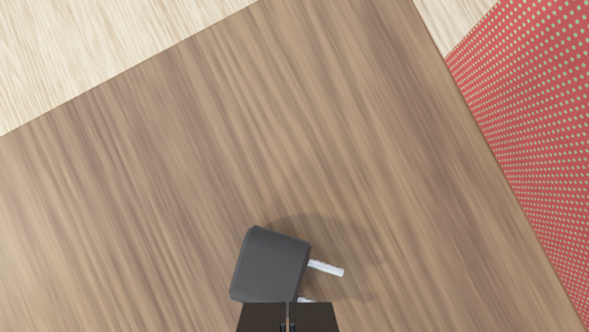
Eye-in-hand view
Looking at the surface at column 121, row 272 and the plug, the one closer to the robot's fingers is the plug.
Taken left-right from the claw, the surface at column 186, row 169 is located 5.4 cm left.
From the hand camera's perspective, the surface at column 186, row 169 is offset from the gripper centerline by 4.6 cm up.
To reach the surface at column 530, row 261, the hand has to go right.
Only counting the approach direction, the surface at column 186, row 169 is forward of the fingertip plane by 7.3 cm.
